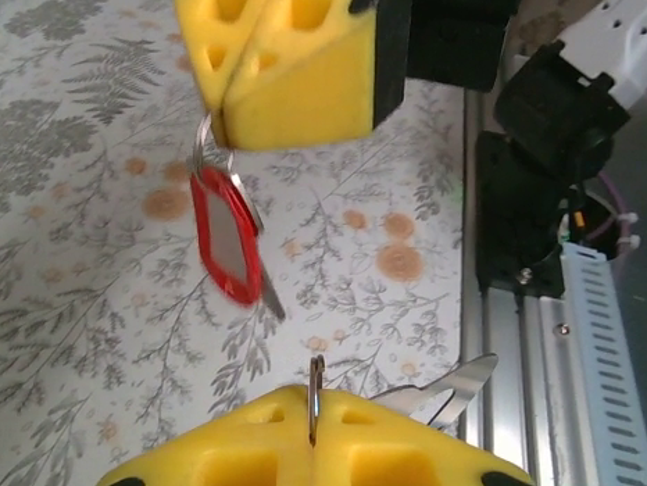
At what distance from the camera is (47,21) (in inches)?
23.83

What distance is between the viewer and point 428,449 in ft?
0.23

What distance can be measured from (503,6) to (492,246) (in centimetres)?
33.4

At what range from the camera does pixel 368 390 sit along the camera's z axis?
14.87 inches

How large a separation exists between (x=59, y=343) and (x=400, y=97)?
12.22 inches

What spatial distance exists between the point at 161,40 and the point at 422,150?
0.33m

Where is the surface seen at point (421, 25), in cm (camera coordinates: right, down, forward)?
(3.1, -6.8, 16.7)

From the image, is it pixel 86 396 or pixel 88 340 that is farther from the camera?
pixel 88 340

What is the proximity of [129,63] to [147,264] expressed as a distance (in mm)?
280

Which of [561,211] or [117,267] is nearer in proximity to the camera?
[117,267]

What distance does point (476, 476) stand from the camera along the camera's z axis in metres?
0.07

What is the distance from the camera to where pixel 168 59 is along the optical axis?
0.59 meters

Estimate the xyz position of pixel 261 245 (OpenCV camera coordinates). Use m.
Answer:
(-0.051, 0.001, 0.445)

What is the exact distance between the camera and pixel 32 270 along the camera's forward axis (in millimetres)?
396

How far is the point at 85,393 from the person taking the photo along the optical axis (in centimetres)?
34.6

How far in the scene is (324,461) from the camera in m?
0.07

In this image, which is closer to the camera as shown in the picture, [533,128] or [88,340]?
[88,340]

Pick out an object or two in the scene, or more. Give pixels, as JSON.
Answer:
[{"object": "keyring", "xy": [313, 386]}]
